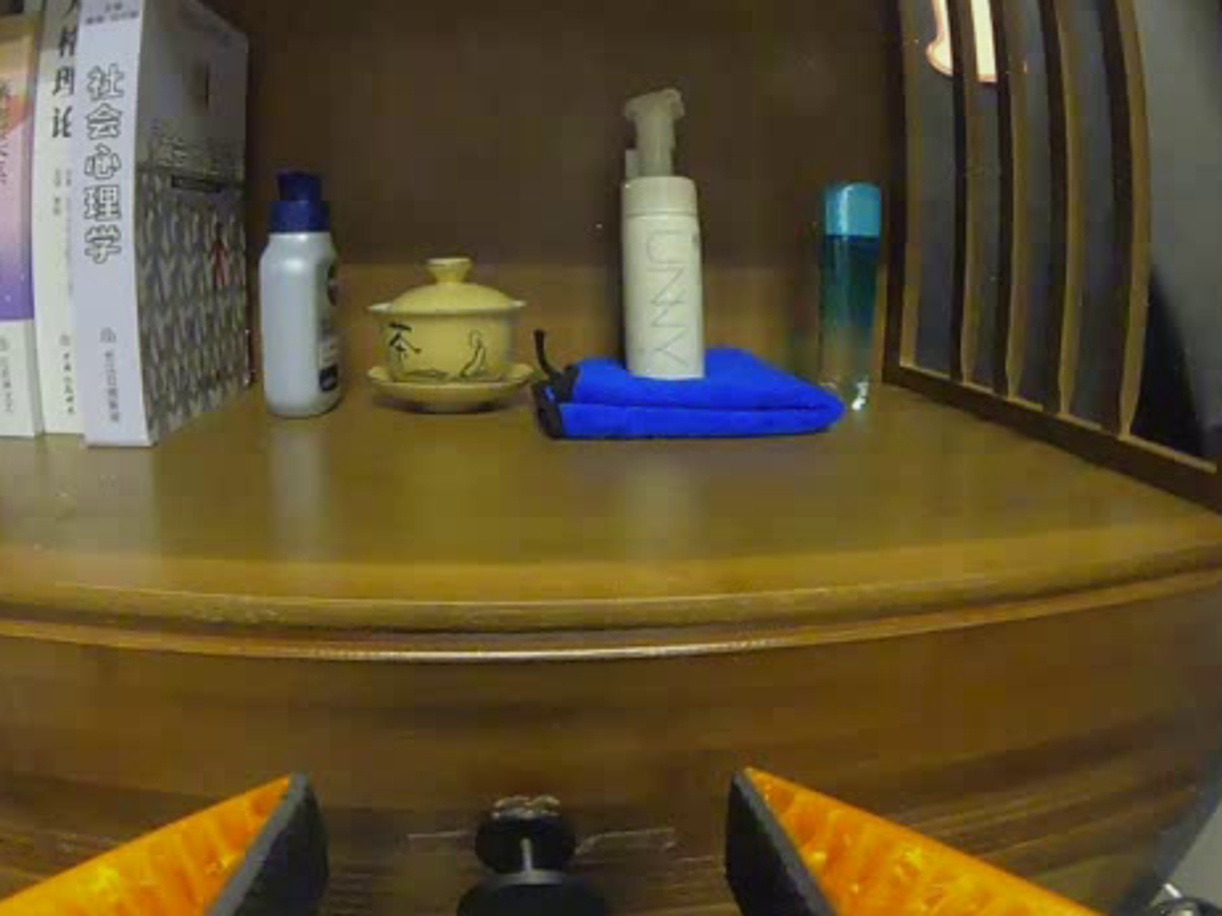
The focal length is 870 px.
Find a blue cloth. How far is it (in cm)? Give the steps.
Location: (740, 399)
Endpoints: (552, 397), (821, 388)
Apparent size = sqrt((821 - 552)^2 + (397 - 388)^2) = 269 px
Real size: about 12.8 cm
Distance = focal length * real size / apparent size = 870 * 12.8 / 269 = 41.4 cm
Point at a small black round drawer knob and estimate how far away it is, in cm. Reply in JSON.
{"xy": [529, 914], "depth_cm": 18.2}
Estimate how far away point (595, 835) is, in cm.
21.5
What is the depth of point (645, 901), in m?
0.22
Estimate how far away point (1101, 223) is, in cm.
32.7
